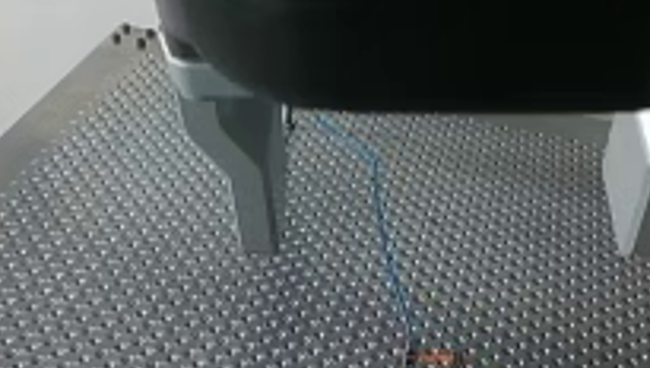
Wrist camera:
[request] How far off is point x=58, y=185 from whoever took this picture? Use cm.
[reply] 90.3 centimetres
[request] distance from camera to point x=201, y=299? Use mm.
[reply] 789 millimetres
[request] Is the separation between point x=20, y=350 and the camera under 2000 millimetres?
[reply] yes
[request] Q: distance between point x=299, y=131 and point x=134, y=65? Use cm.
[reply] 22.2 centimetres
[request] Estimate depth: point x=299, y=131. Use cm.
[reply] 102.6 centimetres
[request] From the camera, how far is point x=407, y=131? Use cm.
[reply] 104.7 centimetres
